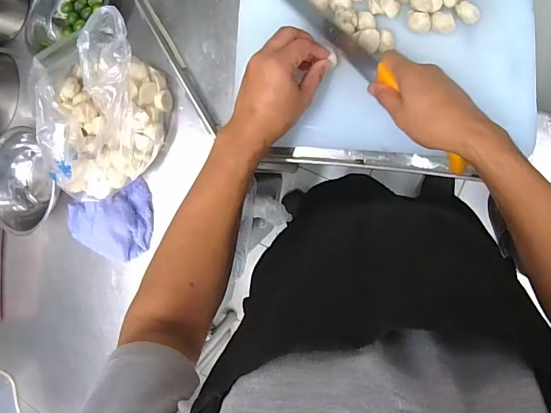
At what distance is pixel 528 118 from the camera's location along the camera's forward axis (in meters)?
0.454

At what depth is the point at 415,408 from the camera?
163 millimetres

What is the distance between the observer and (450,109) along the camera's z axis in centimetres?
34.5

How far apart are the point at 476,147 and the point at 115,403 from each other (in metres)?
0.355

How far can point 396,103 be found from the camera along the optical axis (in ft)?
1.293

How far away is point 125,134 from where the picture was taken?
516 mm

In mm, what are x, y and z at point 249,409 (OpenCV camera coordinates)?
(-13, 91, 171)

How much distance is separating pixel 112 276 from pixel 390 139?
0.472 m

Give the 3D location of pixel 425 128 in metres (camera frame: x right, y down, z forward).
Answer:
(0.134, -0.073, 0.357)

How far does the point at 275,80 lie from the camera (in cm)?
41.8

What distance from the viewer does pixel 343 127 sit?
19.87 inches

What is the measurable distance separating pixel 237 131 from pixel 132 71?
200 mm

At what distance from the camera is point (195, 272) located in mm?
399

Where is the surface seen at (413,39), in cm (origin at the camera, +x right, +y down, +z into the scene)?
(16.9, -21.5, 47.4)

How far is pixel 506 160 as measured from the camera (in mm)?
322
